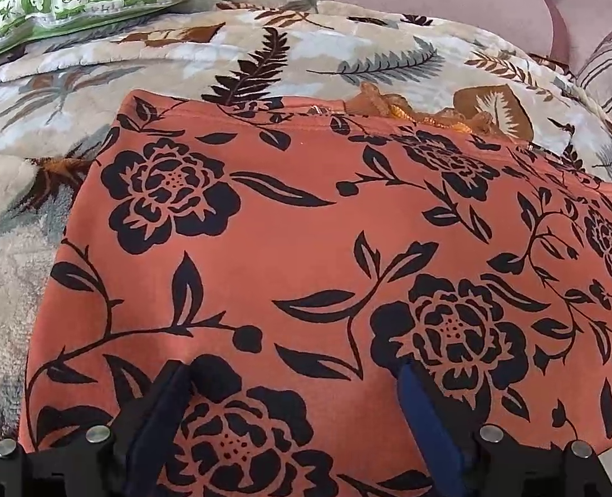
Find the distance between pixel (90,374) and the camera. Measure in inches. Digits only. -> 4.2
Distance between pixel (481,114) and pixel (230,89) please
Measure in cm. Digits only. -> 24.8
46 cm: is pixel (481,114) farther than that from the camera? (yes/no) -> No
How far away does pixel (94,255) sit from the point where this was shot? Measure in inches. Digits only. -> 5.4
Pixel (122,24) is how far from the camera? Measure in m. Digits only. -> 0.367
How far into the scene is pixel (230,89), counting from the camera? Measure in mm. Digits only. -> 284
